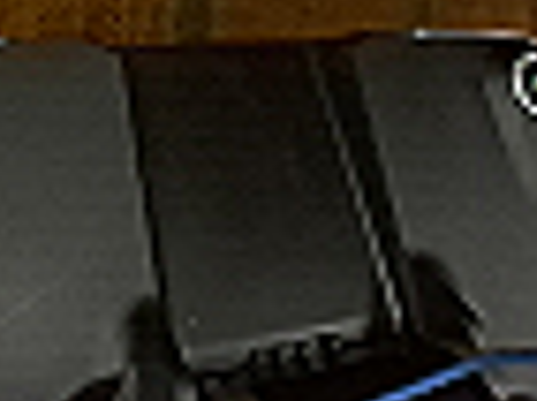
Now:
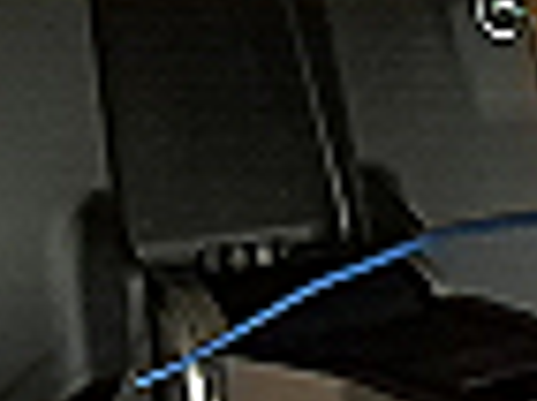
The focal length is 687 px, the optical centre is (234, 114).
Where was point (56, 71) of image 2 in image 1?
[100, 180]
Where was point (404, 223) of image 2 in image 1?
[457, 314]
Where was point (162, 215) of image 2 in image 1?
[209, 318]
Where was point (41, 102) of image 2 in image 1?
[86, 212]
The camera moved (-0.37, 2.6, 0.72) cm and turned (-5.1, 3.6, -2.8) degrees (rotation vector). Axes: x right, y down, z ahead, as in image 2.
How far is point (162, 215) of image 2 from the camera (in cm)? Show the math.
In image 1: (209, 318)
Lens distortion: small
With the camera's turn undone = (209, 318) rotated by (5.1, -3.6, 2.8) degrees = (158, 251)
Disparity in y = 251 - 215 = 36 px
Pixels from centre = 251 - 114 = 137 px
Depth = (focal length * move down - pixels from centre * move ahead) / disparity = (687 * 2.6 - 137 * 0.72) / 36 = (1786.2 - 98.64) / 36 = 1687.56 / 36 = 46.9 cm
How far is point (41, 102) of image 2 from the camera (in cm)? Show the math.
In image 1: (86, 212)
Lens distortion: small
With the camera's turn undone = (86, 212) rotated by (5.1, -3.6, 2.8) degrees = (38, 143)
Disparity in y = 143 - 102 = 41 px
Pixels from centre = 143 - 114 = 29 px
Depth = (focal length * move down - pixels from centre * move ahead) / disparity = (687 * 2.6 - 29 * 0.72) / 41 = (1786.2 - 20.88) / 41 = 1765.32 / 41 = 43.1 cm
